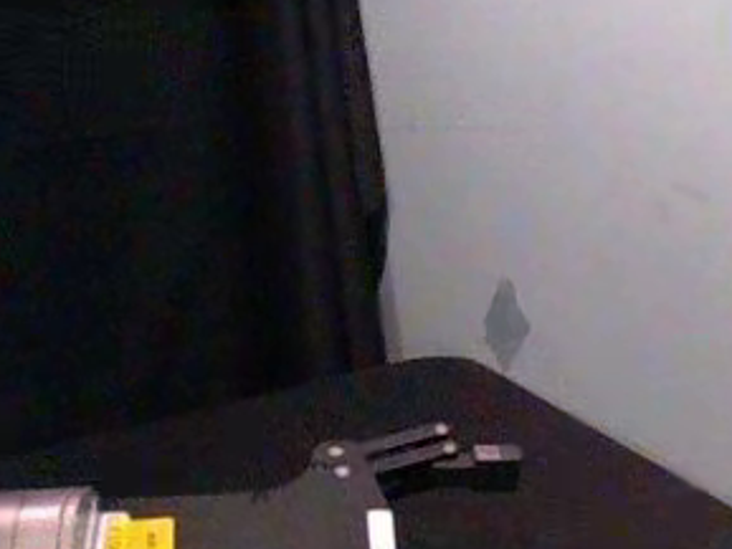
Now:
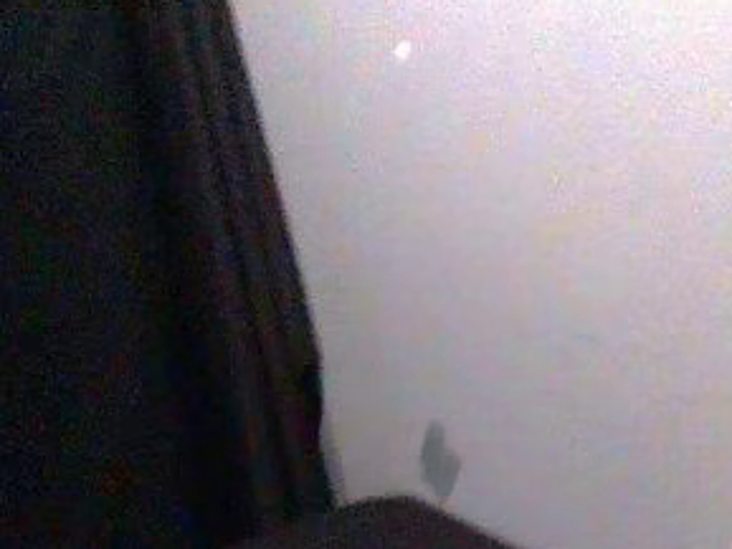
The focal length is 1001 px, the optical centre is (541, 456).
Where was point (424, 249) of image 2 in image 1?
[515, 85]
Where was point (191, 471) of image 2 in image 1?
[245, 312]
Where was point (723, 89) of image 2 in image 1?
out of view
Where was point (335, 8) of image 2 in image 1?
out of view
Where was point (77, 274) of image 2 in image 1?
[143, 87]
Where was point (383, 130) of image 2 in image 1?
out of view
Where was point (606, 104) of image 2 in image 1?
out of view
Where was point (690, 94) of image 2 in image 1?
out of view
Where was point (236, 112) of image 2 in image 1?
out of view
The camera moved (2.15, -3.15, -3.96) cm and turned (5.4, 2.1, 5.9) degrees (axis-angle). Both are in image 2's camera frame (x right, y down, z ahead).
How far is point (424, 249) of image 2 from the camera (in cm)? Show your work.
Match in image 1: (515, 85)
Lens distortion: small
Without the rotation = (515, 85) rotated by (-5.4, -2.1, -5.9) degrees = (447, 194)
Shift in y = 194 - 249 = -55 px
Pixels from centre = 194 - 456 = -262 px
Depth = (focal length * move down - pixels from centre * move ahead) / shift = (1001 * (-3.15) - (-262) * (-3.96)) / (-55) = (-3153.15 - 1037.52) / (-55) = -4190.67 / (-55) = 76.2 cm
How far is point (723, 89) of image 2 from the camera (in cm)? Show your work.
Match in image 1: out of view, so can't triangulate
Depth ~ 48.2 cm
